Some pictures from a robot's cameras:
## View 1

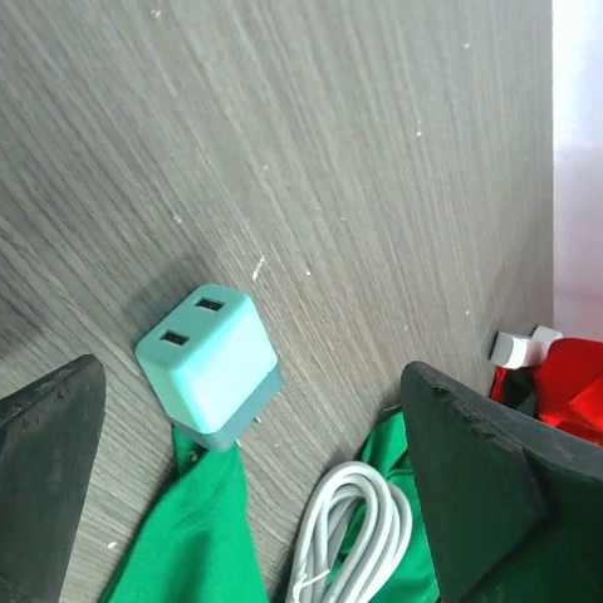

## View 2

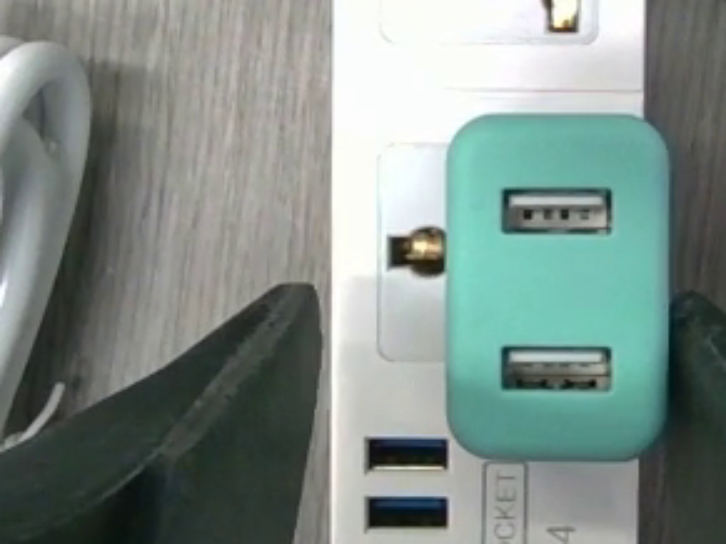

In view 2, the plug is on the right.
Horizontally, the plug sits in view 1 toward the left.
